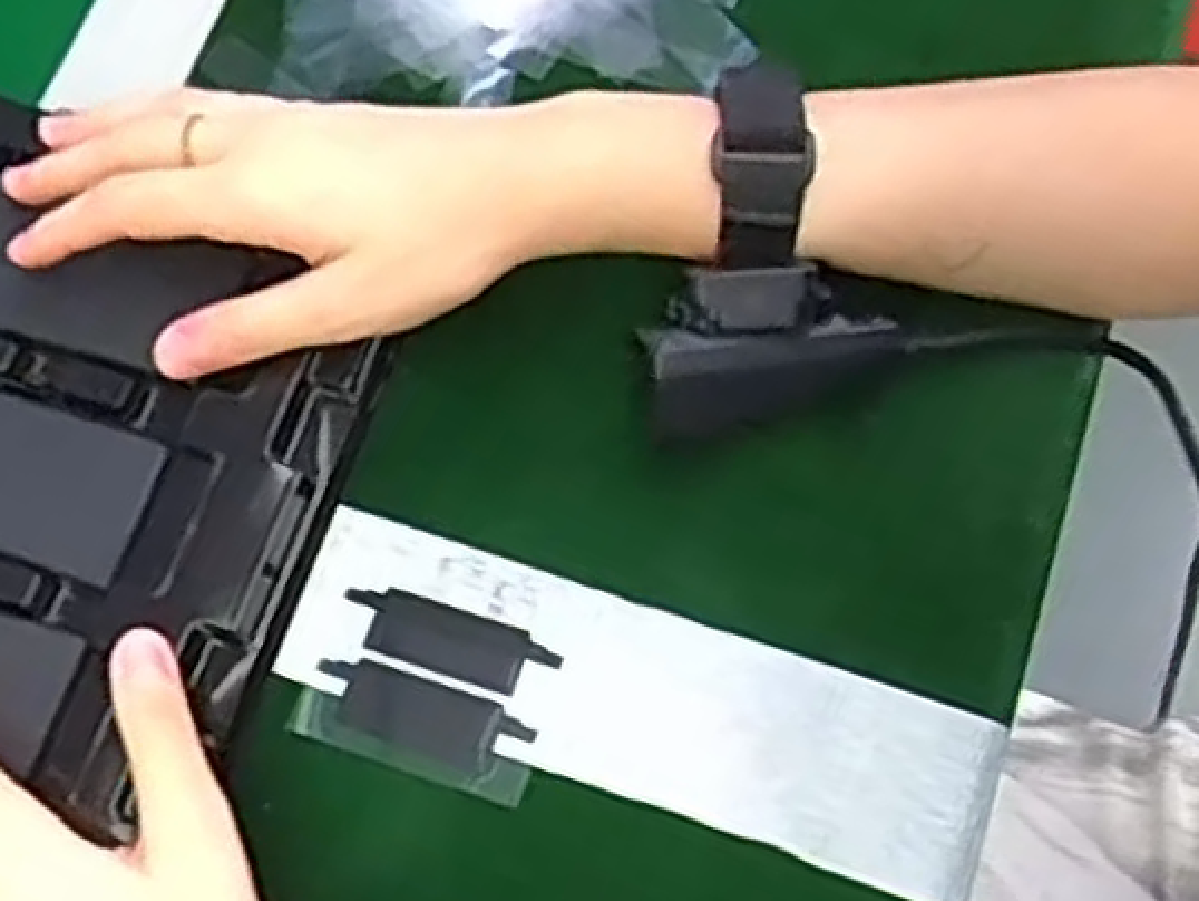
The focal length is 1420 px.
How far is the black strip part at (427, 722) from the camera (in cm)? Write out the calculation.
Edge pixels: (319, 667), (534, 738)
True size ≈ 6.3 cm
Size in pixels = √((534 − 319)² + (738 − 667)²) = 226 px
Depth = focal length × true size ÷ size in pixels = 1420 × 6.3 ÷ 226 = 39.6 cm
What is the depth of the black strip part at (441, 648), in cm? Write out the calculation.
Edge pixels: (345, 595), (560, 666)
True size ≈ 6.4 cm
Size in pixels = √((560 − 345)² + (666 − 595)²) = 226 px
Depth = focal length × true size ÷ size in pixels = 1420 × 6.4 ÷ 226 = 40.2 cm
